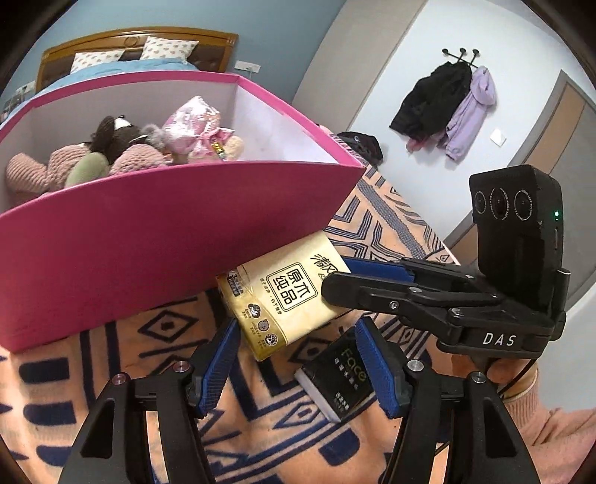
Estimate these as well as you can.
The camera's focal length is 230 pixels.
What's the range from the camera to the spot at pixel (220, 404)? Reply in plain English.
Somewhere near 11.7 cm.

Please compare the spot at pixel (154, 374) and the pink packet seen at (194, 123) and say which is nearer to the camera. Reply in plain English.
It's the spot at pixel (154, 374).

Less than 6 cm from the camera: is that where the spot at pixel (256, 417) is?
no

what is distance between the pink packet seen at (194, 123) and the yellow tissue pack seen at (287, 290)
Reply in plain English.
Around 18.3 cm, point to point.

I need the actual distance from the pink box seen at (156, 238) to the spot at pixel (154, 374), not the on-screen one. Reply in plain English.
My estimate is 8.6 cm.

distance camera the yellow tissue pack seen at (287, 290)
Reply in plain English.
The camera is 12.6 cm from the yellow tissue pack seen at (287, 290).

